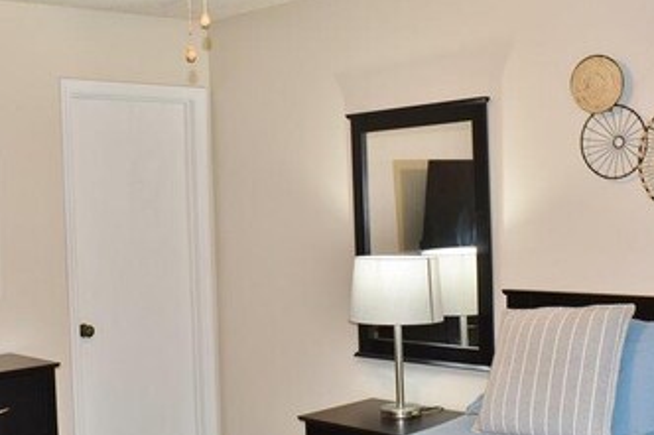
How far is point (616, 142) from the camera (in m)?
3.63
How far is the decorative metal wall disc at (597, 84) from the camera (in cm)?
363.5
